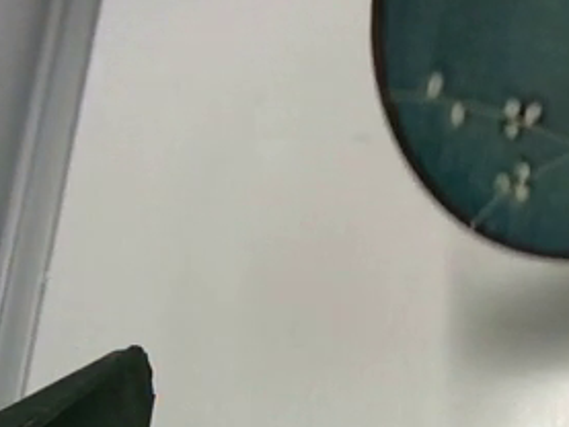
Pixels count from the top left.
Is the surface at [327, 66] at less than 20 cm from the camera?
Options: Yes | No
No

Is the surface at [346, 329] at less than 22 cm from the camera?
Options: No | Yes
No

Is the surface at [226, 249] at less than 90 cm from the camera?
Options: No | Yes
Yes

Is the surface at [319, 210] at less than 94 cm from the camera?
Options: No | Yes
Yes

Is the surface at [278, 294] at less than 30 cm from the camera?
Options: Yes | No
No

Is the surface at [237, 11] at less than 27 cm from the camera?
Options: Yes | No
No

